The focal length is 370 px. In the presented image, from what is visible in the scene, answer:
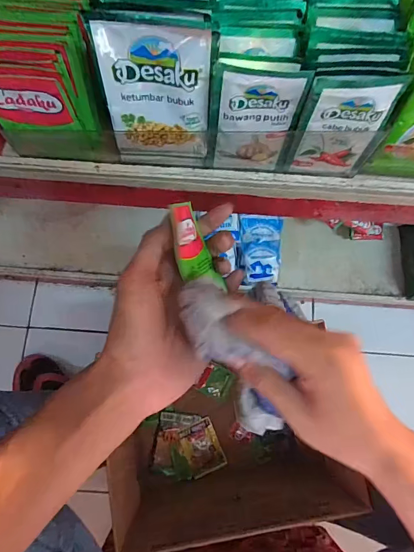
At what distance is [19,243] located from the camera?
76.8 centimetres

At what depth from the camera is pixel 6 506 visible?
0.215 m

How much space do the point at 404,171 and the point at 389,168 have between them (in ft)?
0.061

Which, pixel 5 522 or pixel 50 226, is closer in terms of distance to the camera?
pixel 5 522

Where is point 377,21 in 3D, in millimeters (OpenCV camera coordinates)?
(120, -180, 260)

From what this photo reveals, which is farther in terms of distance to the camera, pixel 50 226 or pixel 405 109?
pixel 50 226

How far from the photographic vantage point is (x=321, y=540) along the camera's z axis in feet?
2.074

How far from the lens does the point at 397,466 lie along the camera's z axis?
24.1 cm

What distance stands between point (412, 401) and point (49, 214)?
911mm

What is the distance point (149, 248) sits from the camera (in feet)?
0.848

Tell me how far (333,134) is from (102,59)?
0.566 ft

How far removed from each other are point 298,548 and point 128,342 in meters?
0.584

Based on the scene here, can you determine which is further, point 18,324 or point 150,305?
point 18,324

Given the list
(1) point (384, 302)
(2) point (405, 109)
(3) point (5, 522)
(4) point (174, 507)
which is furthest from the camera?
(1) point (384, 302)

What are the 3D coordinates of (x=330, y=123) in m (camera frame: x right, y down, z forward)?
(0.090, -0.111, 0.269)

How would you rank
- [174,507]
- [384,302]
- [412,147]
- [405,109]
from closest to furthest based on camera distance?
[405,109] → [412,147] → [174,507] → [384,302]

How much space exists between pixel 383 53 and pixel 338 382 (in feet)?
0.720

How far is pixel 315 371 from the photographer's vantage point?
0.231 m

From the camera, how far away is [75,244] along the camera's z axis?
801mm

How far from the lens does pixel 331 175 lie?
0.334 metres

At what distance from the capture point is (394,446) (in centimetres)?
24.1

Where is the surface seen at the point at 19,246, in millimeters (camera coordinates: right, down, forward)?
(-389, -61, 767)

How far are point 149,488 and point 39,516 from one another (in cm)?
50.5
